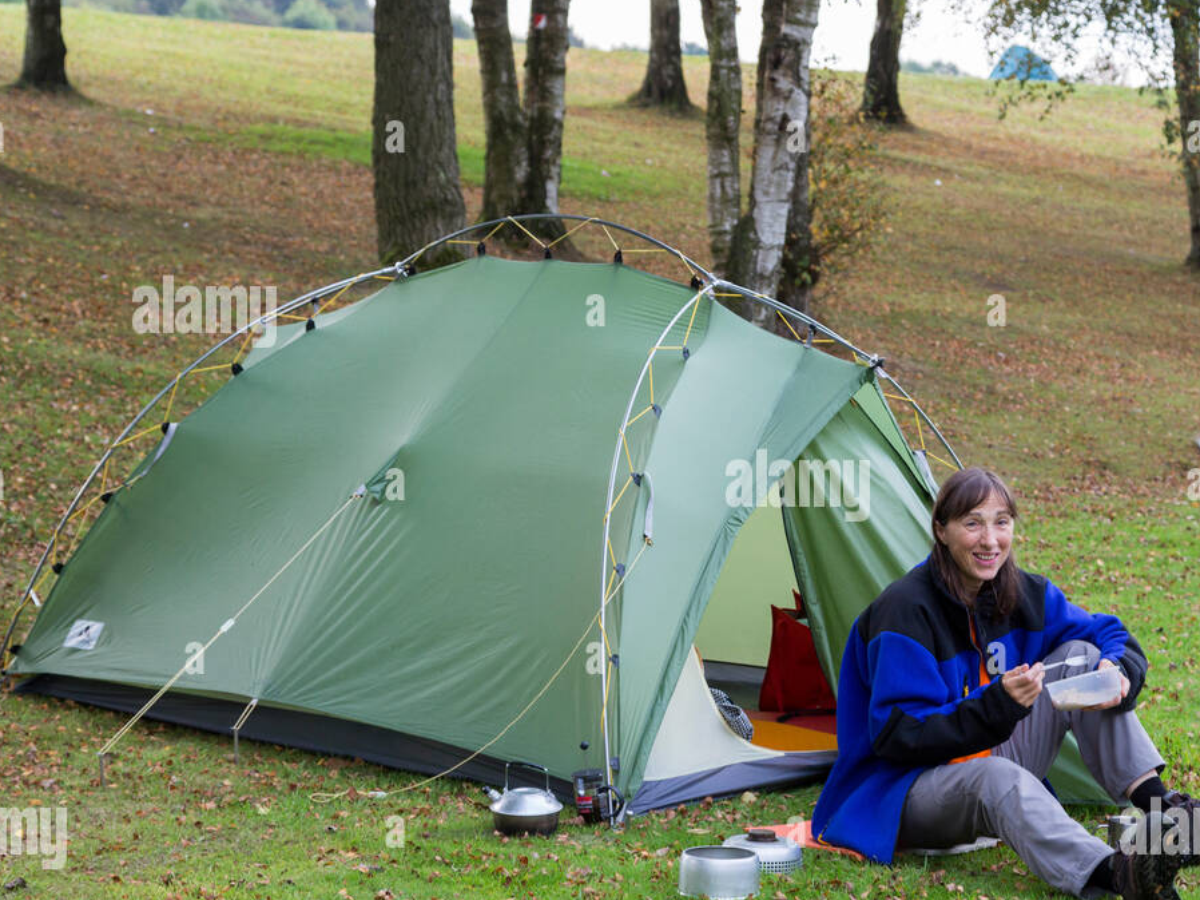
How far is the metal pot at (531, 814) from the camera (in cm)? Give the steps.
Opposite edges: (490, 810), (562, 810)
Actual size ≈ 27.5 cm
Apparent size = 562 − 490 = 72 px
Focal length ≈ 1600 px
Depth = focal length × actual size / apparent size = 1600 × 27.5 / 72 = 611.1 cm
